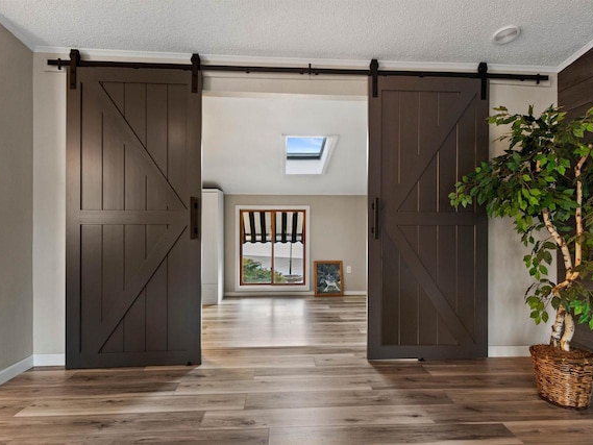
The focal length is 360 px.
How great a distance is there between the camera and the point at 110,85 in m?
2.73

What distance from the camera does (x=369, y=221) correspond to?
2835mm

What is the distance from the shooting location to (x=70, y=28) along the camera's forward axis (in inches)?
97.4

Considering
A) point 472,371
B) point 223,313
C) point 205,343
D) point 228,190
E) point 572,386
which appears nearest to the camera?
point 572,386

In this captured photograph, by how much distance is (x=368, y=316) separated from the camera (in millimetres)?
2829

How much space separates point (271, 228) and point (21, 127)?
397 centimetres

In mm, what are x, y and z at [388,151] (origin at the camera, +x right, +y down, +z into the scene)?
(719, -554, 2819)

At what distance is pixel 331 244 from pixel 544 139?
4153 mm

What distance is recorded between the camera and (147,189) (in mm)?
2743

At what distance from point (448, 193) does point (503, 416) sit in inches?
61.0

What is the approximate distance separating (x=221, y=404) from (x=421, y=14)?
2.67 m

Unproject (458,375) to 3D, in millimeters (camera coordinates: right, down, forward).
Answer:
(1133, 1073, 2510)

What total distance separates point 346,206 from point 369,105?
3390 millimetres

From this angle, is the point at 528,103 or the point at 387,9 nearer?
the point at 387,9

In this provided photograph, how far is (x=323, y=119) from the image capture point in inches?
163

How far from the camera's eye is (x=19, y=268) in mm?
2591

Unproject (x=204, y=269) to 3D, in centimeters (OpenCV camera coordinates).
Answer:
(-135, 69, 539)

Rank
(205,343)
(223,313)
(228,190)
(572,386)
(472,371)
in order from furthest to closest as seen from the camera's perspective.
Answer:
1. (228,190)
2. (223,313)
3. (205,343)
4. (472,371)
5. (572,386)

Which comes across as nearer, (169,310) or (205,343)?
(169,310)

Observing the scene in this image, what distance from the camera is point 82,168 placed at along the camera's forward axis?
8.95 ft

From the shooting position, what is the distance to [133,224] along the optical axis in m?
2.74

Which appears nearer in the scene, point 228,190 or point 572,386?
point 572,386

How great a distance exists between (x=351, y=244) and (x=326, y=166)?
1.63m
